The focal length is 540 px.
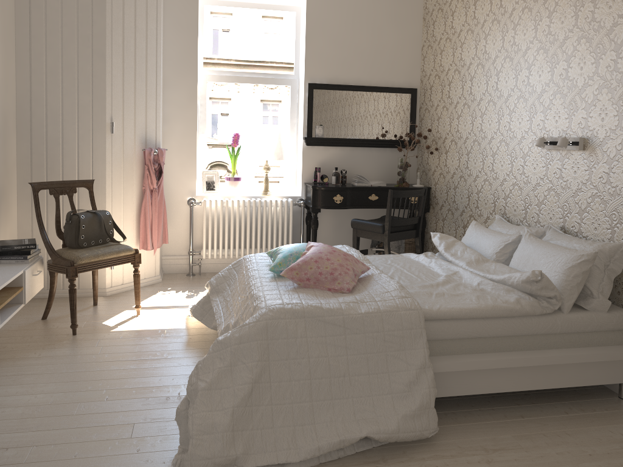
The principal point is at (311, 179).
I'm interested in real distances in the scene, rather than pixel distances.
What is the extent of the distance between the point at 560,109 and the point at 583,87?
0.21 m

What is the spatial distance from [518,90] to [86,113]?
3038mm

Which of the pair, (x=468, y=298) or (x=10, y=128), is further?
(x=10, y=128)

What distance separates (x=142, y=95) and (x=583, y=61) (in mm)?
3094

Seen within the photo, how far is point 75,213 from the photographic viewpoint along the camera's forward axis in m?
3.68

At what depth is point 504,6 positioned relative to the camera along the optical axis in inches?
146

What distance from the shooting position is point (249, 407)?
2.02 meters

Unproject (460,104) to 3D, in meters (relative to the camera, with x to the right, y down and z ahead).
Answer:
(1.20, -0.60, 4.33)

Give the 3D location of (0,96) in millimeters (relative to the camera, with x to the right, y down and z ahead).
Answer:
(-2043, -542, 3524)

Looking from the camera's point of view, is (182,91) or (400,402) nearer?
(400,402)

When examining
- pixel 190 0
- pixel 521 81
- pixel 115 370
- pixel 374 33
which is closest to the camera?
pixel 115 370

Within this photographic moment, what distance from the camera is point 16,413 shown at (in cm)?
231

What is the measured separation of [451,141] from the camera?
14.6 feet

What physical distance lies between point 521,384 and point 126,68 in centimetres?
338

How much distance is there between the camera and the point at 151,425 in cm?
225

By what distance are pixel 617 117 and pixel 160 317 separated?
2973 millimetres

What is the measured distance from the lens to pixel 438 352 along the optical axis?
92.9 inches

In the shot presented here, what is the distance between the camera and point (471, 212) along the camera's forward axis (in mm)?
4122

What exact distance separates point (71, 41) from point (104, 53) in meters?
0.24

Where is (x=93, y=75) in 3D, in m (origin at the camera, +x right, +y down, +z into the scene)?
(-1.59, -0.76, 3.92)

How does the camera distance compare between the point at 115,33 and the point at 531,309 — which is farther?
the point at 115,33

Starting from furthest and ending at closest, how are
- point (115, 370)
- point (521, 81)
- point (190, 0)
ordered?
1. point (190, 0)
2. point (521, 81)
3. point (115, 370)

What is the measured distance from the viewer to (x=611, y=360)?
251 cm
